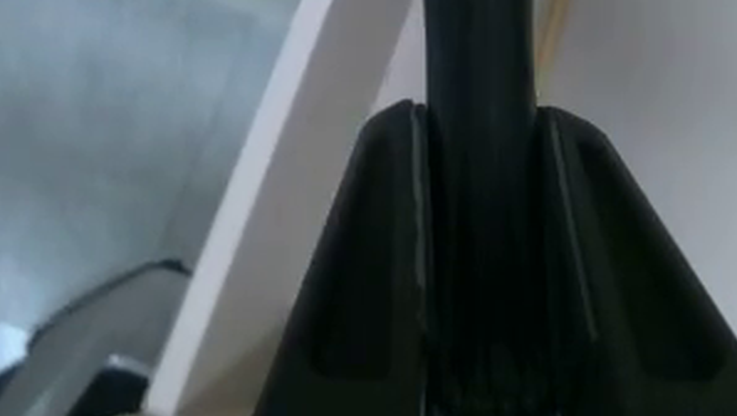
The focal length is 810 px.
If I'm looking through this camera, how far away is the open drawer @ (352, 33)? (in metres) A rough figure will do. Maybe 0.50 metres.
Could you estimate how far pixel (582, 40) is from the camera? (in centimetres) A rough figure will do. Somewhere near 57 centimetres.
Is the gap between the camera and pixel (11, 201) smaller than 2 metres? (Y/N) Y.
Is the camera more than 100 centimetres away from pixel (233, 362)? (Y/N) N.
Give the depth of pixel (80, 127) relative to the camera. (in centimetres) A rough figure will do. The camera is 113 centimetres from pixel (80, 127).
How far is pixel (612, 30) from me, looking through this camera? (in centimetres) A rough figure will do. I'd say 57 centimetres.
